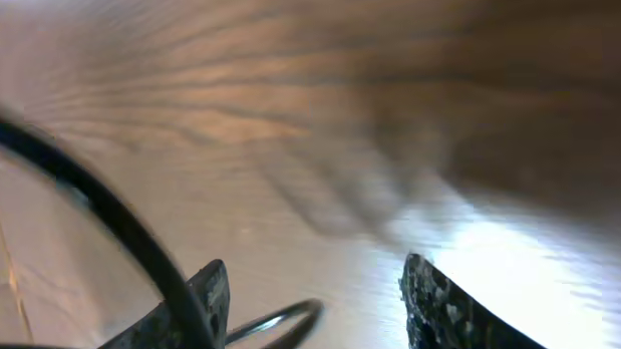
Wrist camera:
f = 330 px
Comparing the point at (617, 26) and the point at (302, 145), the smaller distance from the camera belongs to the point at (617, 26).
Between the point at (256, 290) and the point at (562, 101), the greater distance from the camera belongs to the point at (256, 290).
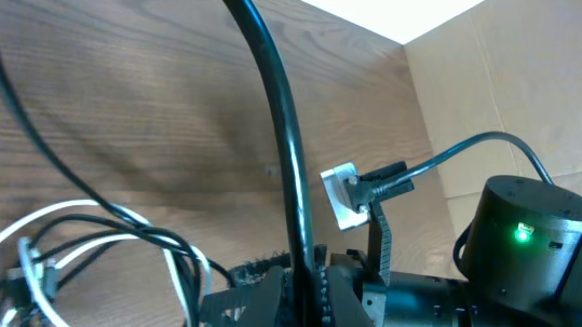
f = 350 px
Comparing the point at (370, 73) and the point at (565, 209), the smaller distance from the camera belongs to the point at (565, 209).
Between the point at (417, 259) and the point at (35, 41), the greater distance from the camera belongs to the point at (417, 259).
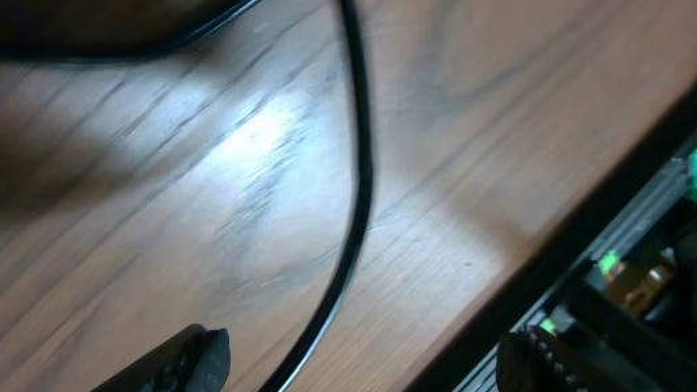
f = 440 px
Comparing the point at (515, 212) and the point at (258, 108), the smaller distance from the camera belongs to the point at (258, 108).
